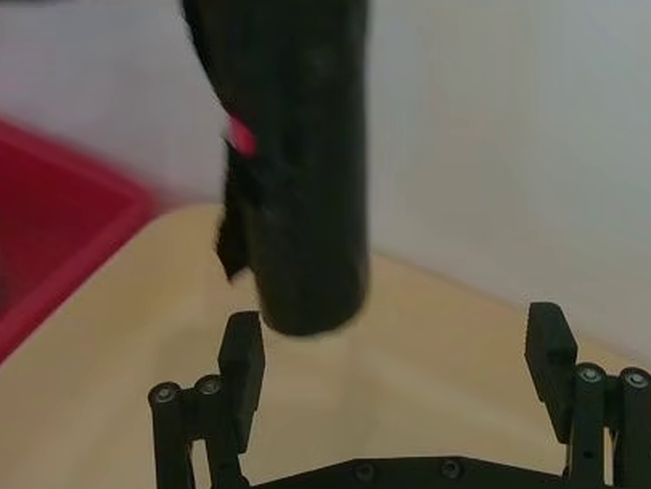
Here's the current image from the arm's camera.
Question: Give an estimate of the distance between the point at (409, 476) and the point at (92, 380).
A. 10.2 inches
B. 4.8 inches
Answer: A

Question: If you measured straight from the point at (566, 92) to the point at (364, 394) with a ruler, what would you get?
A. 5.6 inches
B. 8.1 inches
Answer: B

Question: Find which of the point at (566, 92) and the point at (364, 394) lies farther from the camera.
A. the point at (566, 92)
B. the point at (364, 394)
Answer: B

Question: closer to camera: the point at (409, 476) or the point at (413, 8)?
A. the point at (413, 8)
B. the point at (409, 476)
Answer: B

